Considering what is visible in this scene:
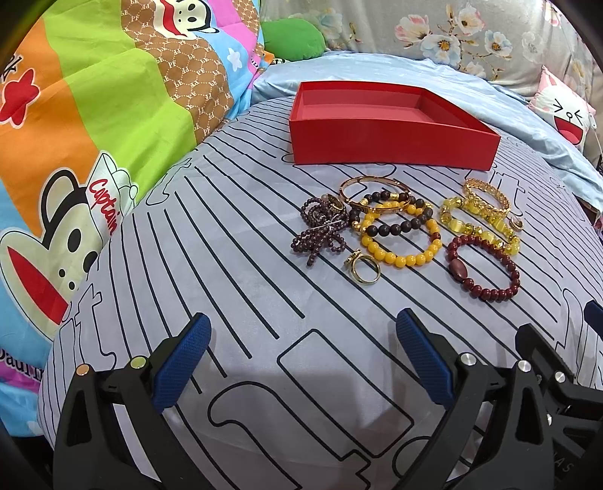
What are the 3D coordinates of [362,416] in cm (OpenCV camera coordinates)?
(2.9, 8.3, 8.7)

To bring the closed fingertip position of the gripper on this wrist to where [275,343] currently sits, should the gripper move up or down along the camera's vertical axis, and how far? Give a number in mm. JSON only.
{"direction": "down", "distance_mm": 19}

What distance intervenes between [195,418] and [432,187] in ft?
0.834

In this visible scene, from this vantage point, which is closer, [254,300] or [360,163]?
[254,300]

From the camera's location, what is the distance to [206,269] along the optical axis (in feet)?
0.505

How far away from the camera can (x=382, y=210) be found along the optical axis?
0.165m

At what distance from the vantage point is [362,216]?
175mm

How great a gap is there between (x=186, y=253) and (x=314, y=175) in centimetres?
13.4

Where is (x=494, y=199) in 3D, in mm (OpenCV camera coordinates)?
(202, -48, 176)

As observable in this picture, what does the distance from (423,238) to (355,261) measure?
5.8cm

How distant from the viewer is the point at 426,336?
8.2 centimetres

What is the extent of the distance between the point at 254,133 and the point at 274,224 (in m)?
0.195

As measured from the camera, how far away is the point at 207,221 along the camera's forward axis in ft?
0.609

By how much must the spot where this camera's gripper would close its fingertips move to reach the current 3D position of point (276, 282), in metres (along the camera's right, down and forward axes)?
(-0.016, -0.011, 0.013)

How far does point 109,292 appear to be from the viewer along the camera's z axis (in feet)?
0.467

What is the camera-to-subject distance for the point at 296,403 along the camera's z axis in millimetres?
95

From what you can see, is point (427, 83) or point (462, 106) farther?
point (427, 83)

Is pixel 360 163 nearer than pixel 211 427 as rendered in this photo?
No

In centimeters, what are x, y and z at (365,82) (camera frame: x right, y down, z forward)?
(11.5, -29.4, 33.4)

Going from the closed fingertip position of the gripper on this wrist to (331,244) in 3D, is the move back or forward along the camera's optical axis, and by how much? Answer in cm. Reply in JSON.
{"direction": "forward", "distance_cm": 2.3}

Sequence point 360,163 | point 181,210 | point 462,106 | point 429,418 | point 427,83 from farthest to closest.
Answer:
point 427,83 > point 462,106 > point 360,163 > point 181,210 > point 429,418

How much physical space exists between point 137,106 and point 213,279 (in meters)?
0.292

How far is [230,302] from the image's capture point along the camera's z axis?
0.448 feet

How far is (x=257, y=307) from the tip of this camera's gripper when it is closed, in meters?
0.026

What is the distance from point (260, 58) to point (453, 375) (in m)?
0.755

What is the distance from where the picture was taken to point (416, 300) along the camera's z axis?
125 millimetres

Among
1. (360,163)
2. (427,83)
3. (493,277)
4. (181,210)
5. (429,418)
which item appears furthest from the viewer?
(427,83)
